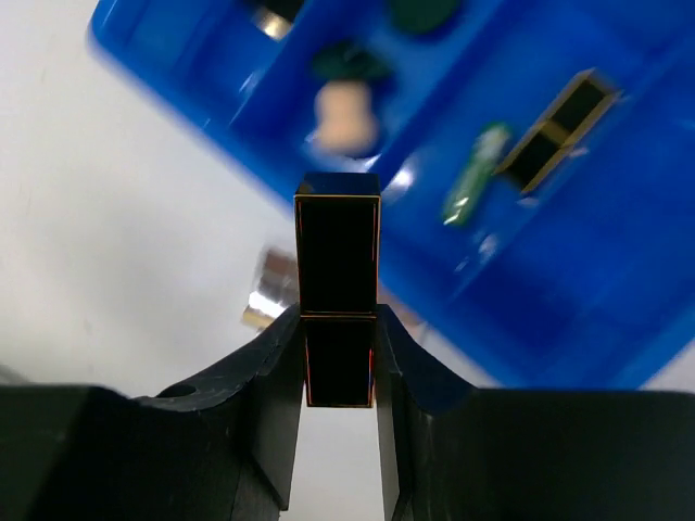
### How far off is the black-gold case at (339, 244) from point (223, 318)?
My estimate is 10.1 inches.

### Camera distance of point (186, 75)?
Depth: 11.9 inches.

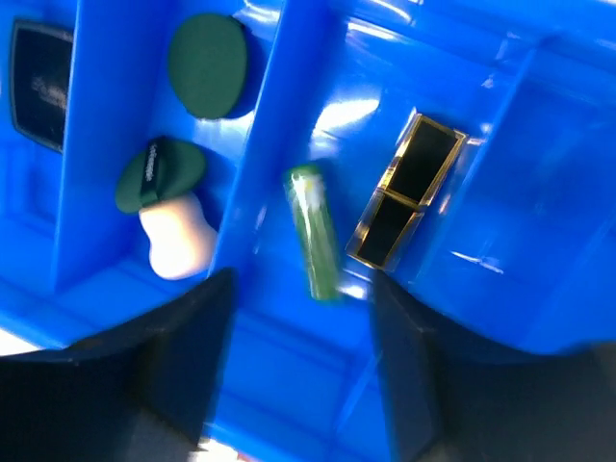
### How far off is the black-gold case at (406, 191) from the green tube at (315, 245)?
My estimate is 2.1 inches.

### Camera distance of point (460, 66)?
Depth: 6.7 inches.

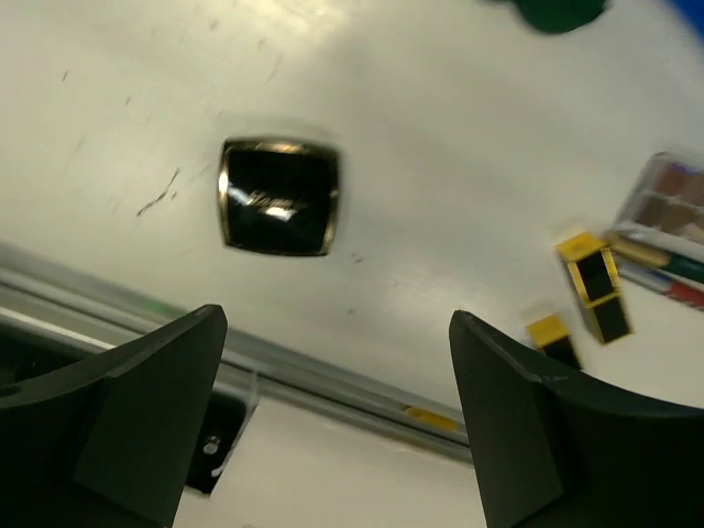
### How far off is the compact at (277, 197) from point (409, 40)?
My estimate is 4.2 inches.

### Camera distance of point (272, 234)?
Depth: 9.7 inches.

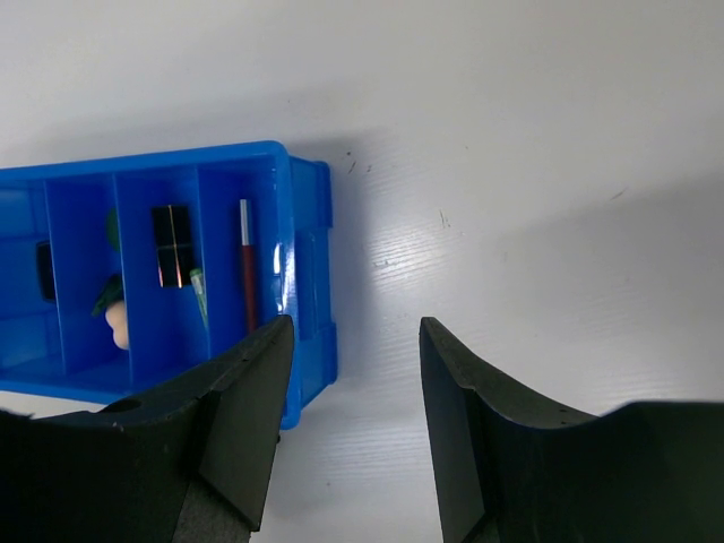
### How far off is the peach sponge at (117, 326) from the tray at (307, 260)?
My estimate is 8.6 inches.

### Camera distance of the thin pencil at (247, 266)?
Depth: 15.1 inches.

